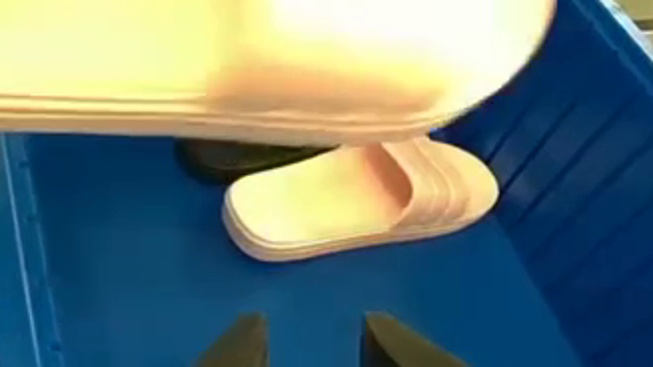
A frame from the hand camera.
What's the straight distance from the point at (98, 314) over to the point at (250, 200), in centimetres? Approximately 14.5 centimetres.
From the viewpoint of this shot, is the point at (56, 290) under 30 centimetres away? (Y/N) N
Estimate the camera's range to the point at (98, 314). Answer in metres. Maybe 0.467 metres.
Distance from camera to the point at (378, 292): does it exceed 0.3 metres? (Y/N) Y
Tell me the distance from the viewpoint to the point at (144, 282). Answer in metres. 0.493 metres.
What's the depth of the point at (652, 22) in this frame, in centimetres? Estimated at 286.5 centimetres.
